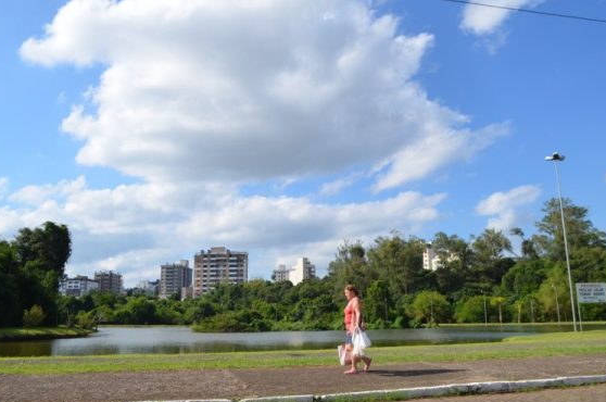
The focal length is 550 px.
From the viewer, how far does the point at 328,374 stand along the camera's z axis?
451 inches

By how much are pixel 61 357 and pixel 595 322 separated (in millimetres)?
80411

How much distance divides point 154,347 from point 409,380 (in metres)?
32.4

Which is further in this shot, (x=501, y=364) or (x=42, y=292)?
(x=42, y=292)

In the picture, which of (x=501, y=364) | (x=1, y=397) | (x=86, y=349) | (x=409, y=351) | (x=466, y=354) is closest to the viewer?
(x=1, y=397)

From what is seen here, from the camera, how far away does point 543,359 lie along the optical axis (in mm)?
14365

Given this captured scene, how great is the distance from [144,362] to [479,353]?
30.7 feet

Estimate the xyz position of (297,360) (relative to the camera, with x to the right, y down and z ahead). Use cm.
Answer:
(-15, 403, 1391)

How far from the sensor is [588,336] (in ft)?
91.3

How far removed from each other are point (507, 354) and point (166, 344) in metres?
32.5

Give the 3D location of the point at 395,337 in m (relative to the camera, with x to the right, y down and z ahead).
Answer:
(8.29, 12.17, 49.12)

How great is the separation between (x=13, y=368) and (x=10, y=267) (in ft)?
229

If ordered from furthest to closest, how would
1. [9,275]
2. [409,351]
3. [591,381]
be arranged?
[9,275], [409,351], [591,381]

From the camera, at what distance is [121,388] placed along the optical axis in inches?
381

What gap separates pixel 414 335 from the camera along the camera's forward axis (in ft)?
179

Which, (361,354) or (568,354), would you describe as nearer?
(361,354)

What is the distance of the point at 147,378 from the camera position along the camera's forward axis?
10.7 metres

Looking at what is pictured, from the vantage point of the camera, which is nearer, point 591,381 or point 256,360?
point 591,381

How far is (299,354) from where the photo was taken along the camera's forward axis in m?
17.3

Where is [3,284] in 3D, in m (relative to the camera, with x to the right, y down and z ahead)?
(-37.80, 10.50, 68.91)

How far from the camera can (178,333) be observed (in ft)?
239

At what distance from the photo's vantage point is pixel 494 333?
55.0 metres

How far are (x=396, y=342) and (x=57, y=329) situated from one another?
4893 cm
